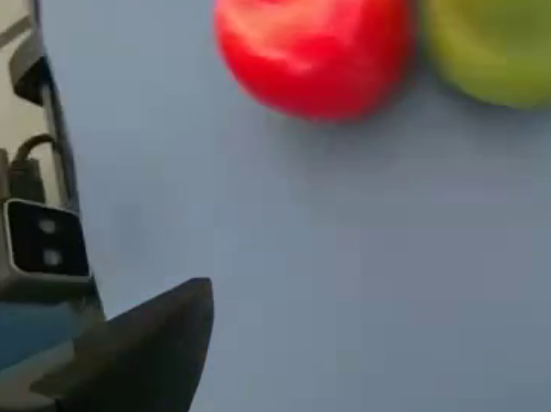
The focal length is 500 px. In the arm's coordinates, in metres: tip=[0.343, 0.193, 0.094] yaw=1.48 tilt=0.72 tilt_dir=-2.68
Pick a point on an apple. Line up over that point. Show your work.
Apple: pixel (313, 17)
Where the gripper would land: (463, 309)
Error right in the picture ≈ -0.037 m
Error up in the picture ≈ 0.101 m
Picture right, in the arm's axes = (cos(yaw), sin(yaw)) = (cos(1.48), sin(1.48)) = (0.091, 0.996)
Picture up, in the arm's axes = (-sin(yaw), cos(yaw)) = (-0.996, 0.091)
Move = error right × picture right + error up × picture up = -0.037 × (0.091, 0.996) + 0.101 × (-0.996, 0.091) = (-0.104, -0.028) m
Goal = tip + move = (0.343, 0.193) + (-0.104, -0.028) = (0.239, 0.165) m
Length of the move = √((-0.104)² + (-0.028)²) = 0.108 m
Lined up to begin with (within 0.02 m)? 0.108 ≥ 0.02, so no
